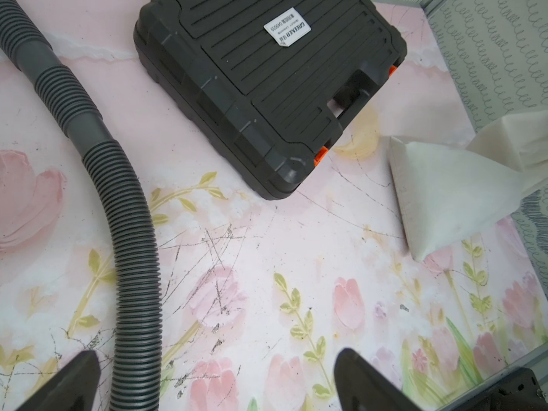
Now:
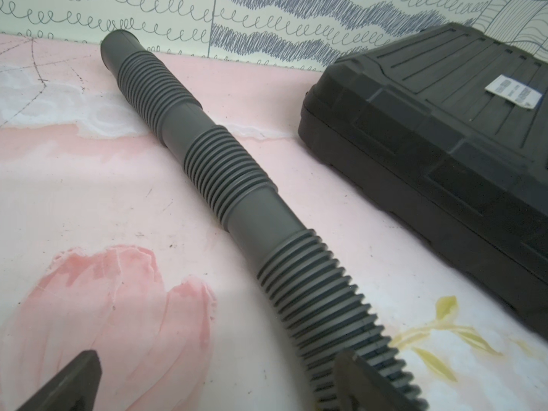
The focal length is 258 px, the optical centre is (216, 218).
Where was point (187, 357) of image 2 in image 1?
[50, 206]
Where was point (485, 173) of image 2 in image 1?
[215, 102]
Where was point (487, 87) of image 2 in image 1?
[266, 25]
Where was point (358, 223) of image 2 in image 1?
[170, 129]
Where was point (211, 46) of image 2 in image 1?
out of view
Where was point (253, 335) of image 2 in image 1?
[88, 195]
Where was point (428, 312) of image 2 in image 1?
[195, 180]
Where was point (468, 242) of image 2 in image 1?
[219, 141]
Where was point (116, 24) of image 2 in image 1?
out of view
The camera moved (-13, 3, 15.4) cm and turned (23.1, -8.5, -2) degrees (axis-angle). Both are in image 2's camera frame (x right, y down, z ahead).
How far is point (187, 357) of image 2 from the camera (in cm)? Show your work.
Same point in image 1: (50, 206)
Lens distortion: small, but non-square pixels can throw off triangulation
Depth ~ 14.4 cm
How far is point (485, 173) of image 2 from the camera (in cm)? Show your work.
Same point in image 1: (215, 102)
Lens distortion: small, but non-square pixels can throw off triangulation
Depth ~ 17.0 cm
